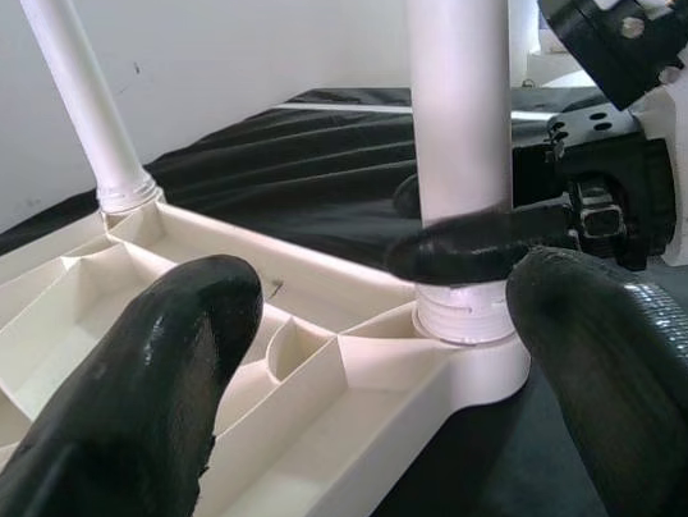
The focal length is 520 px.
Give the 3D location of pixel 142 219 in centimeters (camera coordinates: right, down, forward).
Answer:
(-15.1, -2.9, 39.2)

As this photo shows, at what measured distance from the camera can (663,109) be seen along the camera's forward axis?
165mm

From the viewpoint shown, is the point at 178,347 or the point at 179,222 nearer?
the point at 178,347

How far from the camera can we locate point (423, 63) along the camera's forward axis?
7.03 inches

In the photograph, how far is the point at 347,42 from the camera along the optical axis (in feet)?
2.94

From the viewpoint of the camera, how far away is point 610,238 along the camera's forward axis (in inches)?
7.00

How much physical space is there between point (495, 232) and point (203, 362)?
0.13m

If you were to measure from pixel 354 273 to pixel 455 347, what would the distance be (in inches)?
3.25

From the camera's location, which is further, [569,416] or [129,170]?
[129,170]

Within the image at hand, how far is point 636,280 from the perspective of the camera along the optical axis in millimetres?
74

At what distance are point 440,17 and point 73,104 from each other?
29.2 centimetres

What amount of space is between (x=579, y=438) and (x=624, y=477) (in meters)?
0.01

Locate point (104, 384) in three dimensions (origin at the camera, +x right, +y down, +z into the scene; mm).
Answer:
(-28, 15, 62)

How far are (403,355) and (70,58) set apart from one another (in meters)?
0.30

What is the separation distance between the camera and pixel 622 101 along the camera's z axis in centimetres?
17.3

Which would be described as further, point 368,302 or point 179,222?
point 179,222

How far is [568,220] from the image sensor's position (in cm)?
17.5

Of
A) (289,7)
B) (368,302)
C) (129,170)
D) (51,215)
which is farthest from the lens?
(289,7)

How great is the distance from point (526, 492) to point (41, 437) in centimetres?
18.7

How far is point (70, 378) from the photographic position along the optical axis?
65mm

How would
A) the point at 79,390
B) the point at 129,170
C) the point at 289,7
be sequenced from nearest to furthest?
the point at 79,390, the point at 129,170, the point at 289,7

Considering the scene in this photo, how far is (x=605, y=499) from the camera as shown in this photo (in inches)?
2.95

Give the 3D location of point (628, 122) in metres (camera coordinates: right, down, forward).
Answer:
(0.099, -0.047, 0.180)
